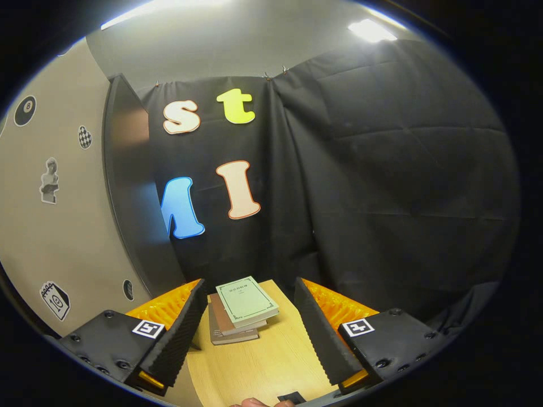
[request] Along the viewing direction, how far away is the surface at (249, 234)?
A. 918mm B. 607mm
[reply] A
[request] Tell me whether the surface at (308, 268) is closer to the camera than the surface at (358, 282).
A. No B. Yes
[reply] A
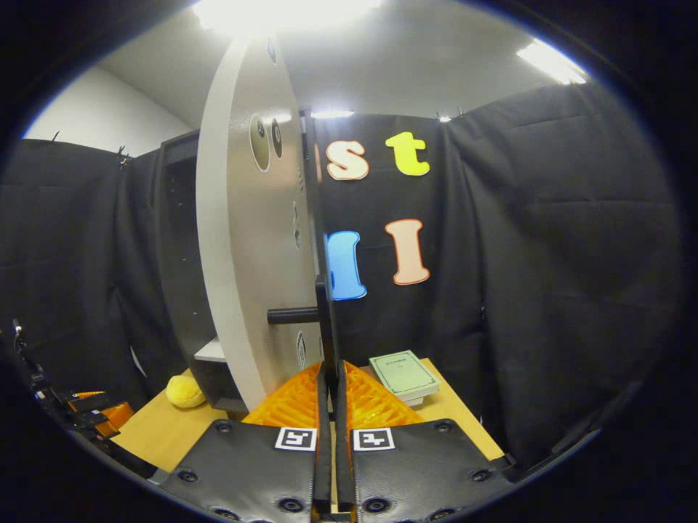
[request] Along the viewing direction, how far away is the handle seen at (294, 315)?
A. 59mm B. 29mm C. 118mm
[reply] C
